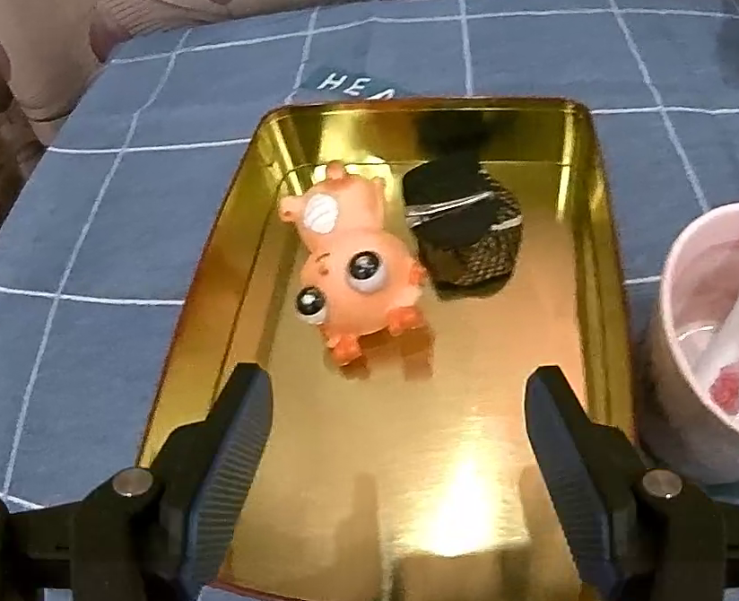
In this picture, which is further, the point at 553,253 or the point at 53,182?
the point at 53,182

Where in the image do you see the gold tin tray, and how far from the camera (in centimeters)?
(604, 236), 21.4 centimeters

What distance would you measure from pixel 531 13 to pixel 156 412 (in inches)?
14.90

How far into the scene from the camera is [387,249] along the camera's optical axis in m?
0.227

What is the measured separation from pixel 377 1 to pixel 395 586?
0.420 m

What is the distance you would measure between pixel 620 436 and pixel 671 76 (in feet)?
1.075

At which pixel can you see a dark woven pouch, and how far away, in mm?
(467, 236), 257 mm

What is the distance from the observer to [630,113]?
0.990 feet

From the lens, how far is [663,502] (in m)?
0.071

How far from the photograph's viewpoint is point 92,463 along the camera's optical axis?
0.799 ft

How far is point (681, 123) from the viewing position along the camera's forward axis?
0.953 feet

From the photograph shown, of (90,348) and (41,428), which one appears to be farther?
(90,348)

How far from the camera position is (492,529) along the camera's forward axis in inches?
7.96

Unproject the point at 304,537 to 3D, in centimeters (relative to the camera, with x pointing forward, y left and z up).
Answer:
(21.1, 2.7, -9.8)

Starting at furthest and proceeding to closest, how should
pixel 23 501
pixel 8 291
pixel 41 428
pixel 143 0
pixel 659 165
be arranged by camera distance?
pixel 143 0 → pixel 8 291 → pixel 659 165 → pixel 41 428 → pixel 23 501

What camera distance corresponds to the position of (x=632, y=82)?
1.035ft

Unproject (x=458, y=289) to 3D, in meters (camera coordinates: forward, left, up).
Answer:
(0.261, -0.043, 0.005)

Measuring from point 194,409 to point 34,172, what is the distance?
258 millimetres

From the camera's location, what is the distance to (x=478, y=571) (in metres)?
0.194
